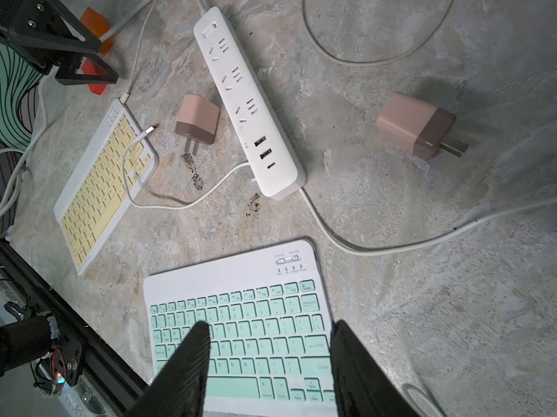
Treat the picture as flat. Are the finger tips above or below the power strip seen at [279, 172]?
below
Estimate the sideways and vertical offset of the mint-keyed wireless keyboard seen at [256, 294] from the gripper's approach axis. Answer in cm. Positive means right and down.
(-1.0, 11.8)
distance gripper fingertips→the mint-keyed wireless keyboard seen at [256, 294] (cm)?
17.3
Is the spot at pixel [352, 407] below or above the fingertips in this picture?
below
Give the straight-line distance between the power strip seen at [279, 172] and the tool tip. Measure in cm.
15.4
